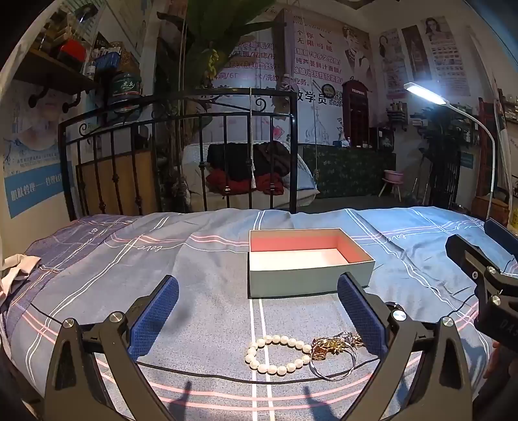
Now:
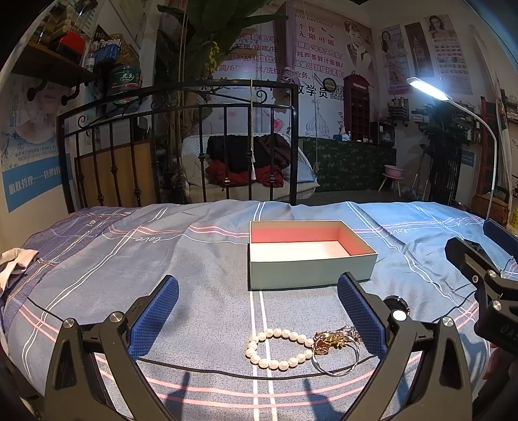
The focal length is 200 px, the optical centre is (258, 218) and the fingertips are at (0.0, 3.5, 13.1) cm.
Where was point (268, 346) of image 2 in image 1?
[267, 352]
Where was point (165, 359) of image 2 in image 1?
[167, 365]
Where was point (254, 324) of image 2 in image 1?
[254, 331]
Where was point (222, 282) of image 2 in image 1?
[223, 290]
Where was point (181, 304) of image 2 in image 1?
[182, 309]
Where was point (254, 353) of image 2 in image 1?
[253, 359]
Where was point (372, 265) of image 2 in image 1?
[370, 272]
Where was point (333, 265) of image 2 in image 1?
[332, 273]
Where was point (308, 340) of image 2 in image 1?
[305, 346]
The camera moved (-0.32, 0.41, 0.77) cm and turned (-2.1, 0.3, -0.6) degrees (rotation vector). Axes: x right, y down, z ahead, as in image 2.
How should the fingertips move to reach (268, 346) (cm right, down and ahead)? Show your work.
Match in image 1: (267, 352)
Lens distortion: too large to triangulate
Depth ≈ 17.7 cm
Right of the camera ≈ 1.0 cm
Down from the camera ≈ 13.4 cm
Offset = (right, down, depth) - fingertips = (1.0, 13.4, 17.7) - (0.0, 3.5, 13.1) = (1.0, 9.9, 4.6) cm
Between the fingers? no
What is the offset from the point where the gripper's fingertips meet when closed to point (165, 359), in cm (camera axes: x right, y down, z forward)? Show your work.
Match in image 1: (167, 365)
Lens distortion: too large to triangulate
Depth ≈ 14.3 cm
Right of the camera ≈ -9.2 cm
Down from the camera ≈ 13.9 cm
Offset = (right, down, depth) - fingertips = (-9.2, 13.9, 14.3) - (0.0, 3.5, 13.1) = (-9.2, 10.4, 1.2) cm
Between the fingers? no
